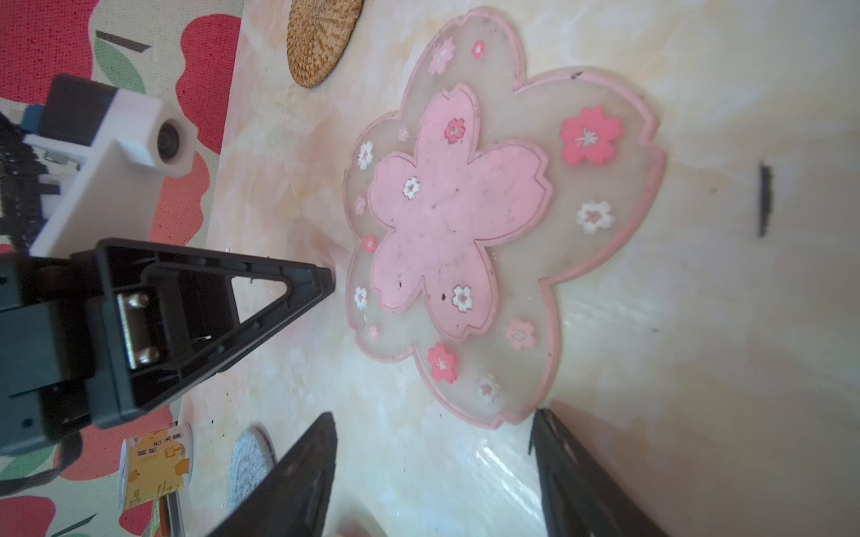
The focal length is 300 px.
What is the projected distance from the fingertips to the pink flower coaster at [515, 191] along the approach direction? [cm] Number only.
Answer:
4
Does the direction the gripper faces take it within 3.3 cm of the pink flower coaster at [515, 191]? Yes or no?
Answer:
no
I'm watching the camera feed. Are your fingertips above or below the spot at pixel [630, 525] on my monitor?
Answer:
above
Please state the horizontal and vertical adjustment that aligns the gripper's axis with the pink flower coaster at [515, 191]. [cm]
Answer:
right: 3 / up: 6
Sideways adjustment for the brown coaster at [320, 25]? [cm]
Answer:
left: 8
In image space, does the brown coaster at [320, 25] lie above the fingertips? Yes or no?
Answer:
yes
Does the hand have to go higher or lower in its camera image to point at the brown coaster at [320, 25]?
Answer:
up
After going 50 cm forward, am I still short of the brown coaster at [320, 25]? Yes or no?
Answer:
no
